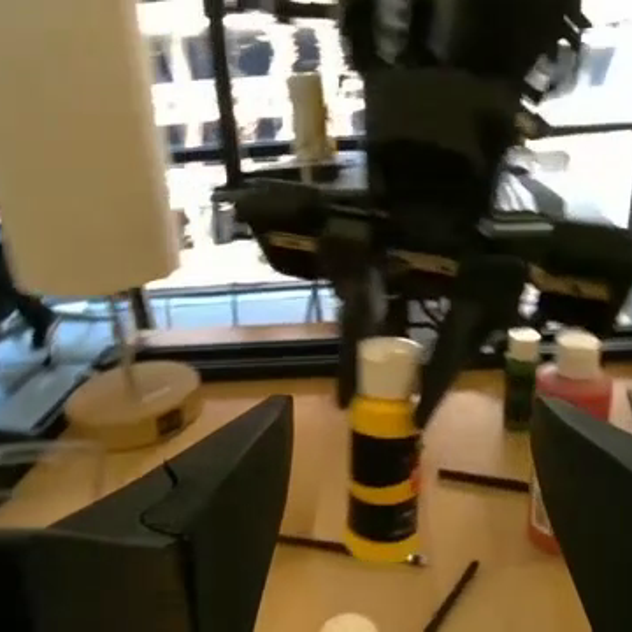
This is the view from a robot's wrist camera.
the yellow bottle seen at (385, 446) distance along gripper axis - 11.6 cm
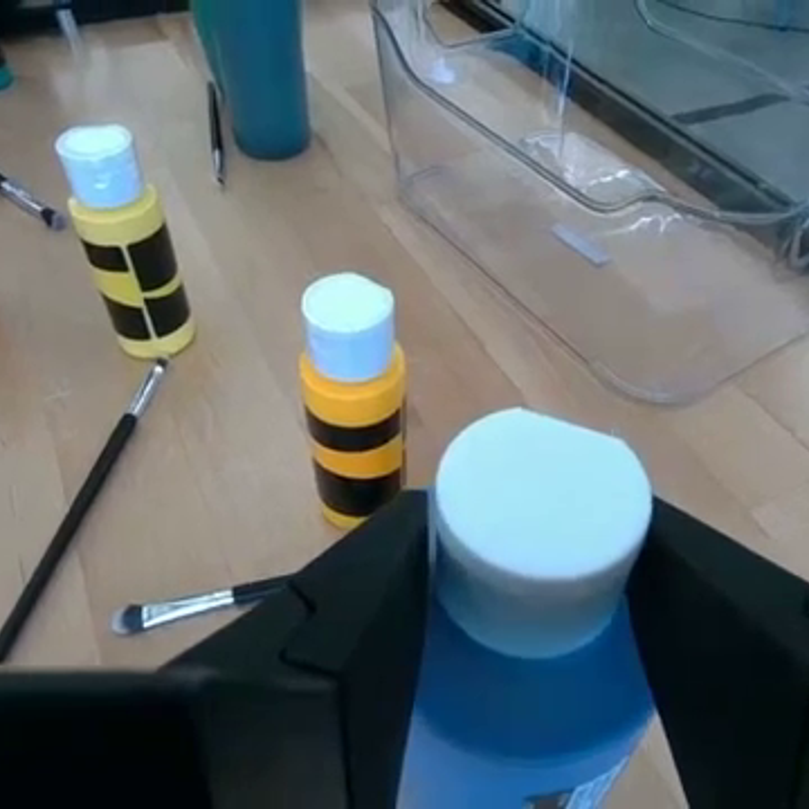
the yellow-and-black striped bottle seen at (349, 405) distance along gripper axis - 11.2 cm
